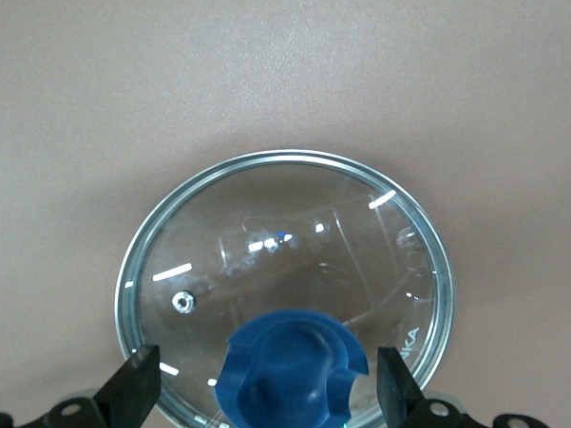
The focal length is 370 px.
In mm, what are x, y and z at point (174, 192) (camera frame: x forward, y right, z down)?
(177, -53, -10)

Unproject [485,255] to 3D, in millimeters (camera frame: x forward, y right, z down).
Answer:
(192, 106, 22)

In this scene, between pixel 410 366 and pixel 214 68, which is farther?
pixel 410 366

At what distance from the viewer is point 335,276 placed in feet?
0.625

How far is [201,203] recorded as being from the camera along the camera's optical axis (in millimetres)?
179

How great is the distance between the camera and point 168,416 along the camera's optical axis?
202mm

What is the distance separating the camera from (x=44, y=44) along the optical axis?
16.1cm

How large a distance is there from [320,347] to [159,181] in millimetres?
106

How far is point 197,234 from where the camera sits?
0.601 feet

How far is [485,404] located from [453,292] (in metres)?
0.080

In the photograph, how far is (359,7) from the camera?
16.2 cm

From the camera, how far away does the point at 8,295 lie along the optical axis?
187 millimetres

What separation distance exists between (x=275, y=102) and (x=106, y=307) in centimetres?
13.5

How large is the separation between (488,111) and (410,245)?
2.95 inches

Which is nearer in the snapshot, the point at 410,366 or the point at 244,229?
the point at 244,229

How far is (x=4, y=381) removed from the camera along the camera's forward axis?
0.199 meters
